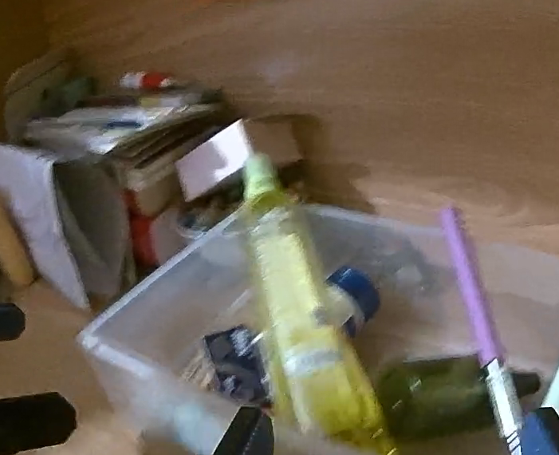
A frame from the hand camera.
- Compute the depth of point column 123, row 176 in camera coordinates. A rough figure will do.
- It's roughly 38 cm from the lens.
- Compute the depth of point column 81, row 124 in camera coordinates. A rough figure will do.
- It's roughly 38 cm from the lens.
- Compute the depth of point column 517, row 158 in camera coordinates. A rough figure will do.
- It's roughly 31 cm from the lens.
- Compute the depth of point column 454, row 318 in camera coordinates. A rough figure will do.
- It's roughly 30 cm from the lens.
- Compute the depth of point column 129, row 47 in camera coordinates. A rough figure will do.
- It's roughly 47 cm from the lens.
